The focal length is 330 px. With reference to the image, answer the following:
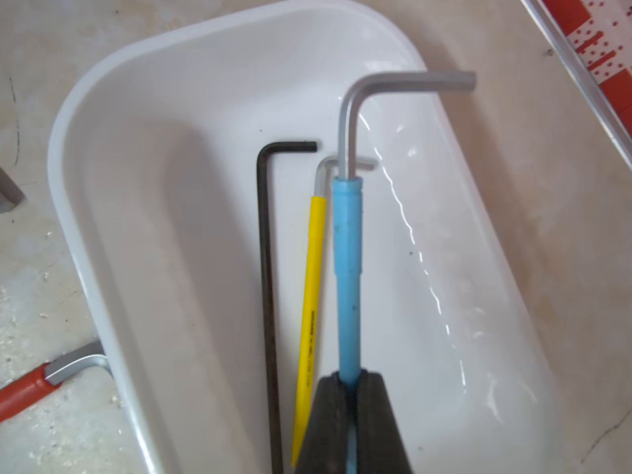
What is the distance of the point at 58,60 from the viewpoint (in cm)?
20.8

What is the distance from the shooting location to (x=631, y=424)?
9.06 inches

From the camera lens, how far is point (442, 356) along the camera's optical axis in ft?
0.704

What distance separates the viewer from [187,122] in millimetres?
195

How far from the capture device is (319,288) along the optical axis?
0.211m

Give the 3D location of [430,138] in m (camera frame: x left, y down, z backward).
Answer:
(-0.061, -0.049, -0.169)

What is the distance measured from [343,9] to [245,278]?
14.9cm

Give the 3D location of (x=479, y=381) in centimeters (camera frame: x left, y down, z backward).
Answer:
(-10.0, 8.1, -19.9)

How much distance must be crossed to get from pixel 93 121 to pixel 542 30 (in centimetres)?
32.8

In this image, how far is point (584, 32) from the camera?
0.250 meters

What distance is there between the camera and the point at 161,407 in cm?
14.9

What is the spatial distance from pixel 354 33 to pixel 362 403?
164 millimetres

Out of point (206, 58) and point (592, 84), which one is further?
point (592, 84)

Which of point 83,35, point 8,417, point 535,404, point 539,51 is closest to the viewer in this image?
point 535,404

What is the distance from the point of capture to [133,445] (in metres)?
0.195

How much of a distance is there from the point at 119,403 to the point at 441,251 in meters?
0.197

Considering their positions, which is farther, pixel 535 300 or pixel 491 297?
pixel 535 300

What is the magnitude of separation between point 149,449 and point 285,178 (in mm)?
142

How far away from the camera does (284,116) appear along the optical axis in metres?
0.217

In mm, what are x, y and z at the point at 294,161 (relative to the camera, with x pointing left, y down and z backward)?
(13, -47, -216)

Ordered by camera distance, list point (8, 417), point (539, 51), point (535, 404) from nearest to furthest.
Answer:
1. point (535, 404)
2. point (8, 417)
3. point (539, 51)

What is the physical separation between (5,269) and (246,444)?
159 millimetres
